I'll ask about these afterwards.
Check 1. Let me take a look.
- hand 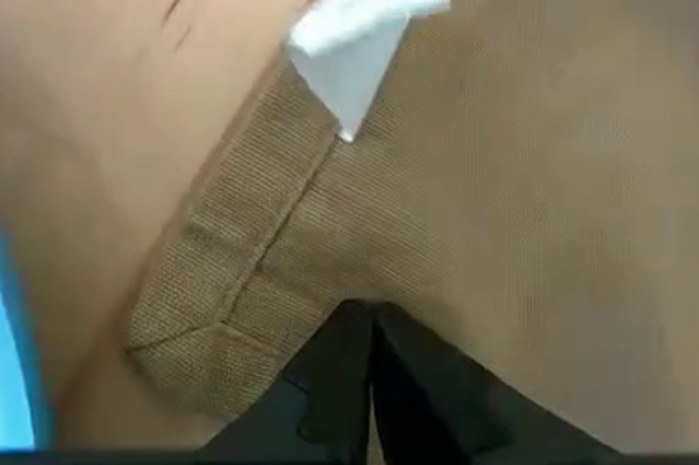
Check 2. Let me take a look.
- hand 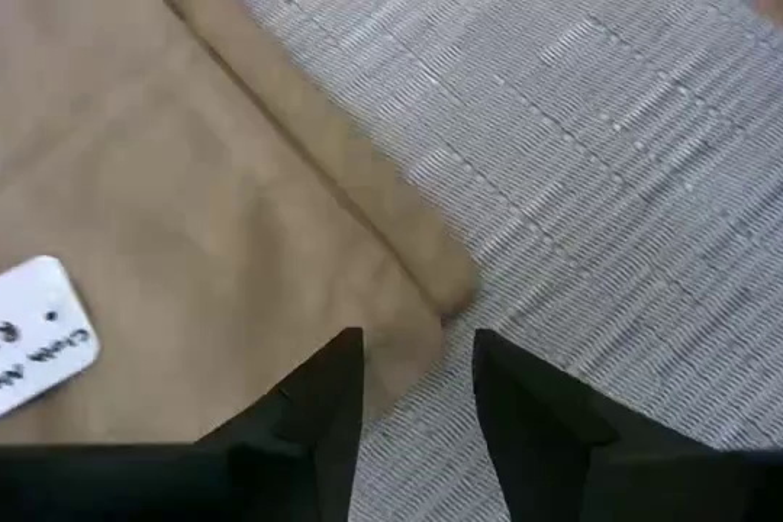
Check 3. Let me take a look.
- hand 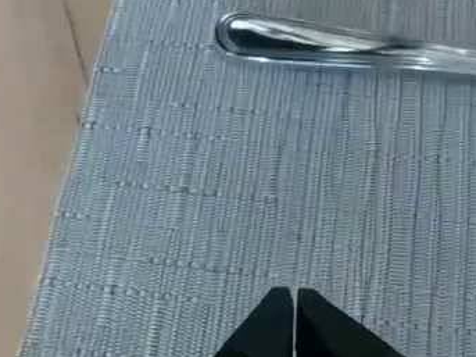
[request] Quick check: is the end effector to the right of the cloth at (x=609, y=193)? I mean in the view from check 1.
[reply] no
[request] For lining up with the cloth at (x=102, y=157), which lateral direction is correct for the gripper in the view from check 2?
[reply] left
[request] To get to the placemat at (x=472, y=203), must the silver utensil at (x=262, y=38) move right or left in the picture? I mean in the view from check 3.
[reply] right
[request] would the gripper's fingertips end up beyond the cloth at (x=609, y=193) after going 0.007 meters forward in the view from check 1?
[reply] no
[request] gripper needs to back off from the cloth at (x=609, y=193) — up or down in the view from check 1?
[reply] down
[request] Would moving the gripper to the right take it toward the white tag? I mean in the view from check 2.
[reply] no
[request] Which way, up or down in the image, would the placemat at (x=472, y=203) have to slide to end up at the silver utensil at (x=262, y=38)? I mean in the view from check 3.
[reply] up
